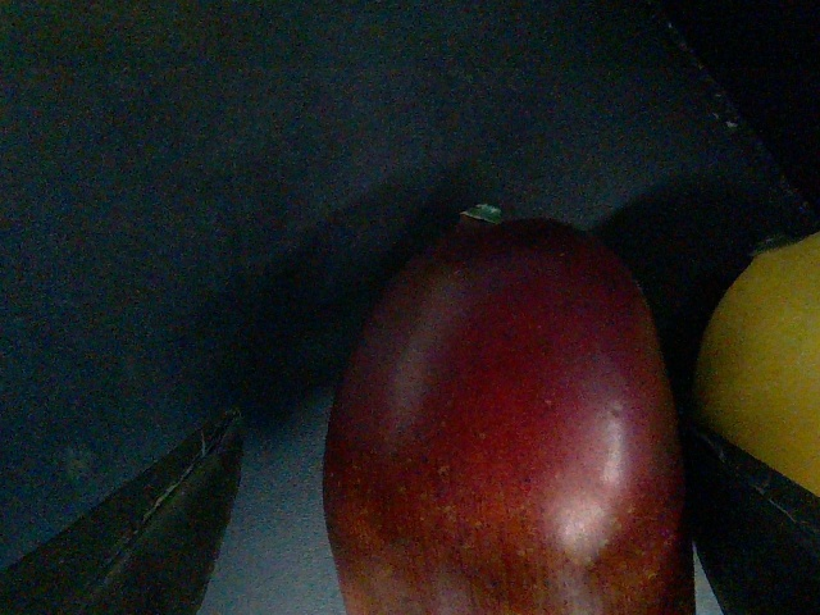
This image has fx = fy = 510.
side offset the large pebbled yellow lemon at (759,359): Right: 54 millimeters.
